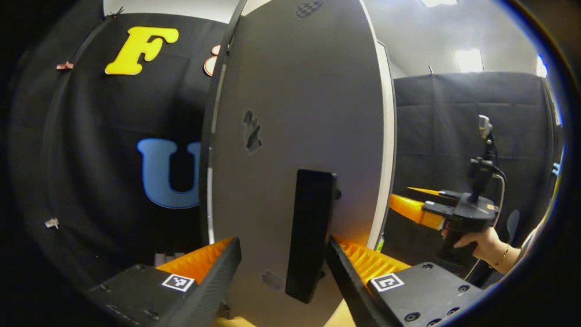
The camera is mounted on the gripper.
What's the distance to the point at <176, 171> from the camera position (mm)?
669 mm.
For this image, determine the depth of the point at <217, 245>. Report lengths in mm.
128 mm.
The point at <177, 226> is less than 2000 mm from camera, true? Write 1 for yes and 0 for no.
1
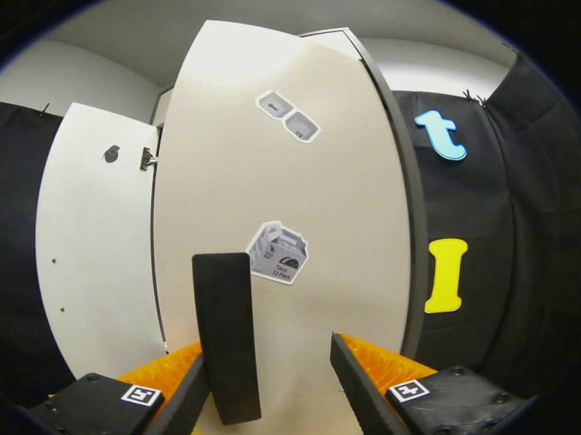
What's the distance to the point at <99, 248> from the camera position (mm)?
308 mm.
For this image, determine the depth of the point at <117, 376>. Report lengths in mm.
243 mm.
The point at <446, 197> is less than 400 mm from camera, true? Write 1 for yes and 0 for no.
0
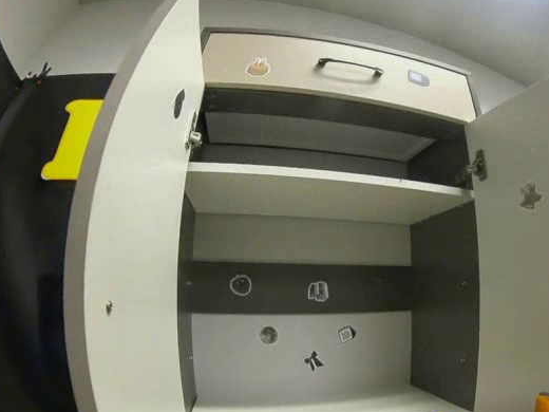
What's the distance to the point at <467, 297> from the camera position (mm)?
509 mm.
For this image, determine the depth of the point at <303, 319>. Report lengths in mm.
687 mm.
The point at <357, 87> is less than 1000 mm from camera, true? Write 1 for yes and 0 for no.
1
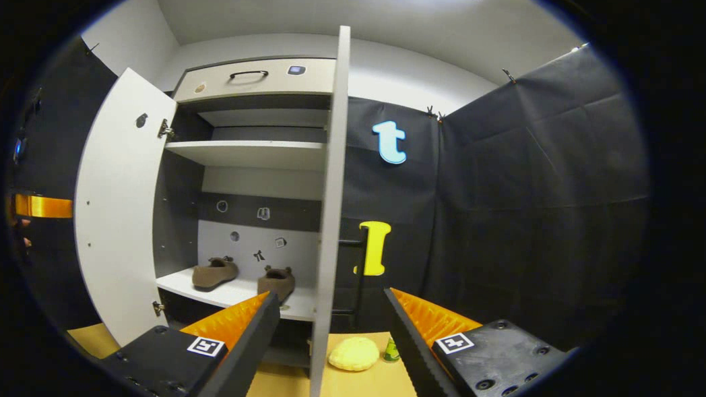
What's the distance to the point at <471, 276> from the camera position (mm)?
802 mm.
For this image, determine the depth of the point at <458, 198>. Report lengths in mm.
957 mm.
The point at <428, 333> is less than 50 mm from camera, true? Write 1 for yes and 0 for no.
0
